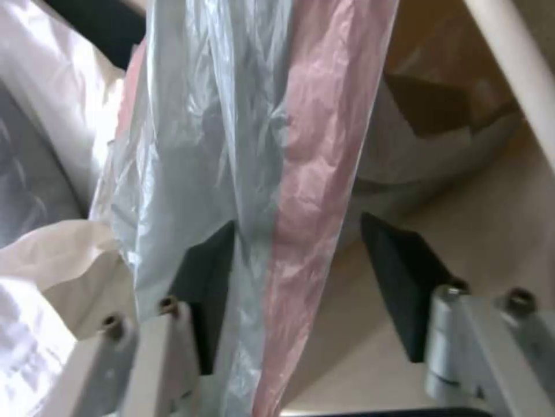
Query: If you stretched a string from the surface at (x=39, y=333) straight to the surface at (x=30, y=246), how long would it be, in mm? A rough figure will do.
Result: 83 mm
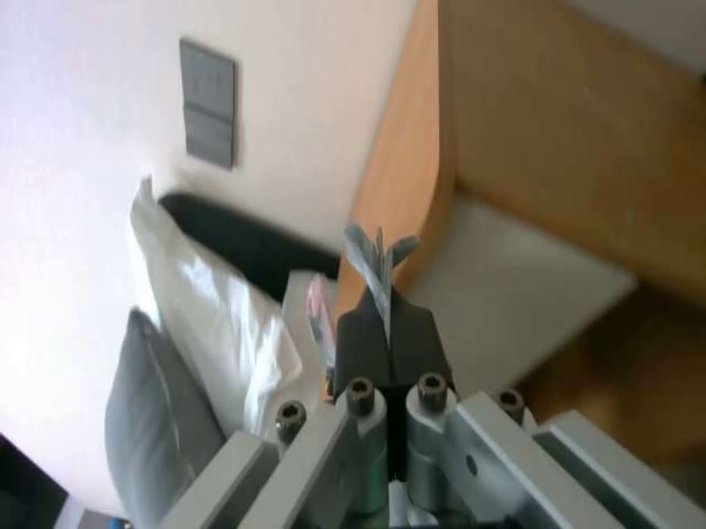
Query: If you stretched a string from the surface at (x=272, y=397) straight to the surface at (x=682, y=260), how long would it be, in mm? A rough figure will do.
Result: 549 mm
